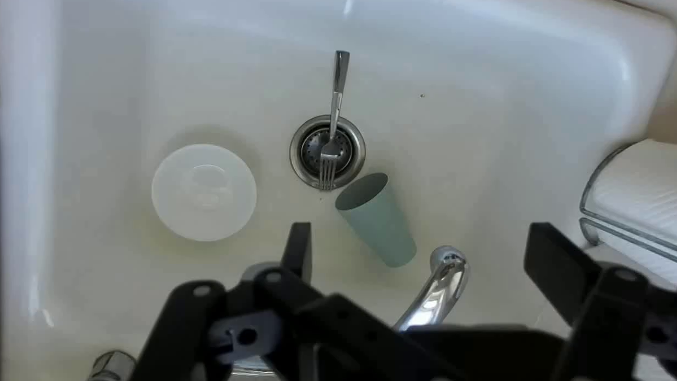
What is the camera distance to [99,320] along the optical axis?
532 millimetres

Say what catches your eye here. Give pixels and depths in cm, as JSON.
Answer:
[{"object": "blue-green cup", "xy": [378, 222], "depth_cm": 57.1}, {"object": "fork", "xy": [337, 108], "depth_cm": 57.6}, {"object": "white bowl", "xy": [204, 193], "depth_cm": 56.7}]

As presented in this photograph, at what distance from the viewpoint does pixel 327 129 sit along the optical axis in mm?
587

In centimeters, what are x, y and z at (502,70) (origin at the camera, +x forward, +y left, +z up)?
(53.1, -21.8, 16.0)

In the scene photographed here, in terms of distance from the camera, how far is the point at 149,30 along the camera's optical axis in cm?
49.0

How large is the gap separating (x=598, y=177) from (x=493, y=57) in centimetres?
18.8

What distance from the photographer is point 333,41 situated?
0.539 m

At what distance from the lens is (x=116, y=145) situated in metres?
0.510

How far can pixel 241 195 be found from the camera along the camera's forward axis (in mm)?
576

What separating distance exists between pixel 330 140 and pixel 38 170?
13.61 inches

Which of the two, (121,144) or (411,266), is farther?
(411,266)

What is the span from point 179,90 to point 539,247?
505 millimetres

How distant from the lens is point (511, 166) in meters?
0.578

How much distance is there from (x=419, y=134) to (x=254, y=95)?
0.246m

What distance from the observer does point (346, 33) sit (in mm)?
522

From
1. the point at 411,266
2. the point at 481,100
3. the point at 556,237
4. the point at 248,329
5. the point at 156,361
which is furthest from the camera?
the point at 411,266

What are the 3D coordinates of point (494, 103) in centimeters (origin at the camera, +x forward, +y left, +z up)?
(57.5, -22.5, 12.5)

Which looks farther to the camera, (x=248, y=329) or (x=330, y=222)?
(x=330, y=222)
